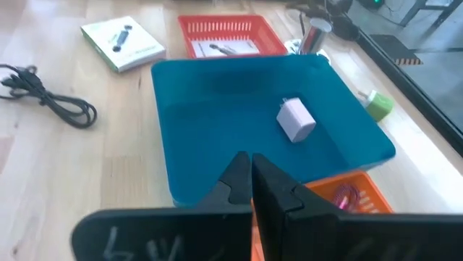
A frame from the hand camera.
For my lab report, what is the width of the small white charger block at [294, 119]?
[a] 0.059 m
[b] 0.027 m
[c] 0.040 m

[c] 0.040 m

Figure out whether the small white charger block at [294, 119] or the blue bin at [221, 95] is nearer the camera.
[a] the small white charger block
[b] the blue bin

[a] the small white charger block

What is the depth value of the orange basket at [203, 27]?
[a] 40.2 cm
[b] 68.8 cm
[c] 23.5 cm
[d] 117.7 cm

[a] 40.2 cm

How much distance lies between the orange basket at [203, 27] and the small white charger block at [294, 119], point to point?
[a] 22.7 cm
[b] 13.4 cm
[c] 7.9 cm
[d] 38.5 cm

[a] 22.7 cm

